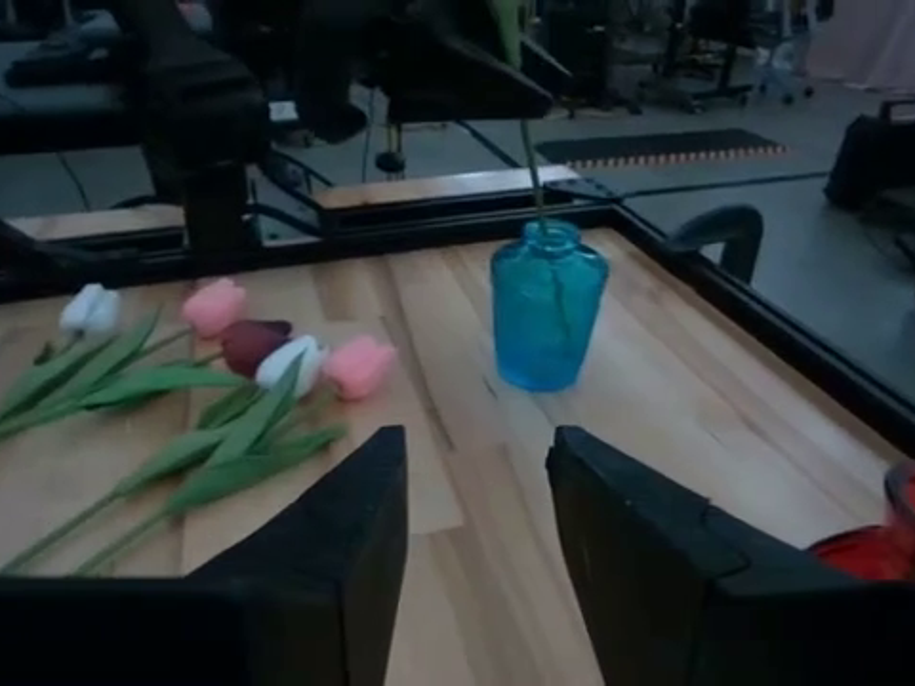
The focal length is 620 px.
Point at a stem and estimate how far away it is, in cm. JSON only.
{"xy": [37, 549], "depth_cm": 28.9}
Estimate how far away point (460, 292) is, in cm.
49.5
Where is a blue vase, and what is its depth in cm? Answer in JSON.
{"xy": [546, 269], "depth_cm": 35.9}
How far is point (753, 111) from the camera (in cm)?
411.0
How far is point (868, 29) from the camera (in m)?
4.18
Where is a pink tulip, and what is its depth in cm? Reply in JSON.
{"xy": [359, 361], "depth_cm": 37.7}
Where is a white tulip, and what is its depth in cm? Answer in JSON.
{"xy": [304, 345], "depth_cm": 37.5}
